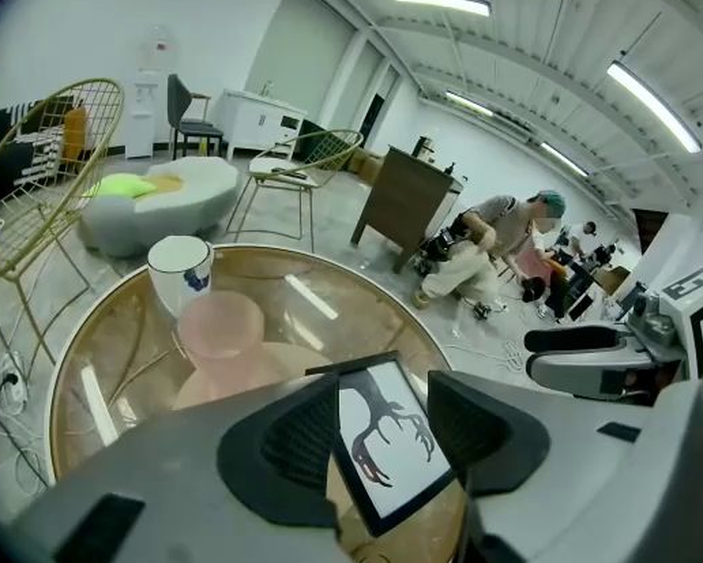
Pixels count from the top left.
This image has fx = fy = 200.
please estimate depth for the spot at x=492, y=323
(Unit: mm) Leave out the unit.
1398
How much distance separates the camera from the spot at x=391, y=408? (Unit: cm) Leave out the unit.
24.4
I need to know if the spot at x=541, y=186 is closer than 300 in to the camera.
yes
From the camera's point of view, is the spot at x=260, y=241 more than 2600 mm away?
no
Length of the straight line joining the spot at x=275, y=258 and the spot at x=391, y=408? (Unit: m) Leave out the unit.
0.363
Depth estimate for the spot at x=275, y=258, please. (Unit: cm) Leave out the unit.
44.2
